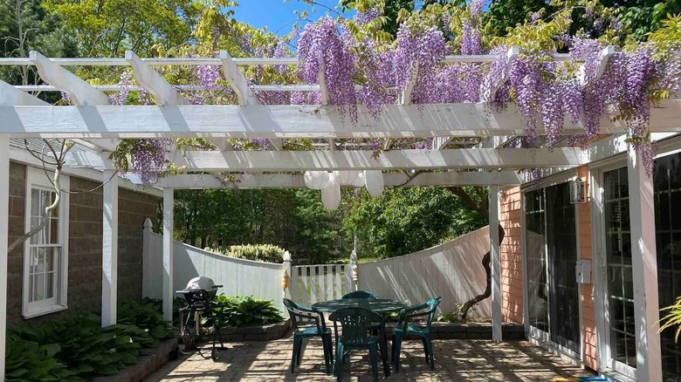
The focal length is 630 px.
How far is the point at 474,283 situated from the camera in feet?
31.9

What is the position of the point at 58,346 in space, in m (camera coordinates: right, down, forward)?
(-2.31, 1.27, 5.12)

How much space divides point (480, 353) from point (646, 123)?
4.24m

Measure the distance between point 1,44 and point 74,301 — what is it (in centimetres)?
1229

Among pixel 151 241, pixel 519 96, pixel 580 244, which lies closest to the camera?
pixel 519 96

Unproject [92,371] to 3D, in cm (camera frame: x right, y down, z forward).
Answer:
(-210, 153, 531)

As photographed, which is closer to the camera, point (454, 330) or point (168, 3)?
point (454, 330)

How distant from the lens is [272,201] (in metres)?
18.0

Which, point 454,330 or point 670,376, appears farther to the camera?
point 454,330

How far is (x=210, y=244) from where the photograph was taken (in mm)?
17719

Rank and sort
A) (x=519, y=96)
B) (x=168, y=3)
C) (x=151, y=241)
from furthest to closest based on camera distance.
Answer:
(x=168, y=3)
(x=151, y=241)
(x=519, y=96)

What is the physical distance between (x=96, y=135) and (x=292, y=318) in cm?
330

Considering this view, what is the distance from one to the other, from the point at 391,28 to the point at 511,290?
4.46m

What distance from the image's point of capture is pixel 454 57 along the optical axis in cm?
400

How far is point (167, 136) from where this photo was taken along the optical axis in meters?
4.30

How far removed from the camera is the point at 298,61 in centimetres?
396

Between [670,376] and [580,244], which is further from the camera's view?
[580,244]

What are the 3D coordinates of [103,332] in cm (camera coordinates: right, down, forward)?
(-226, 135, 597)

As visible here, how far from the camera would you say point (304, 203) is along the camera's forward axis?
18625 millimetres

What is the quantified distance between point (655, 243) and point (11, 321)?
5685 mm

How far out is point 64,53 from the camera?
16.6 metres

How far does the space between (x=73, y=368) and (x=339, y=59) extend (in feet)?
11.1

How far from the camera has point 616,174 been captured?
5684mm
